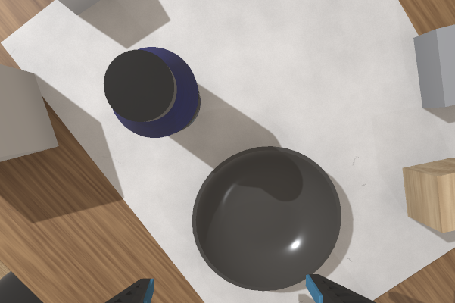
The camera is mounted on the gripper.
**Question:** Still short of the cube located at x=433, y=193 after the jaws advance 0.18 metres straight ahead? Answer in JSON.
**Answer:** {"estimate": false}

**Question:** Relative to where the hand is now, is the bowl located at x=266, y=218 left or right? Answer in JSON.
**Answer:** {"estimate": "right"}

**Question:** Estimate depth: the bowl. (Unit: m) Answer in JSON.
**Answer:** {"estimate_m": 0.29}

**Question:** how should the end effector move to reach the block located at x=437, y=67, relative to itself
(Unit: m) Answer in JSON. Positive means right and down and forward.
**Answer:** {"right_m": 0.16, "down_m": -0.11, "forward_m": 0.12}

**Question:** Relative to the gripper, is the bottle on the left? Answer in JSON.
**Answer:** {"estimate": true}

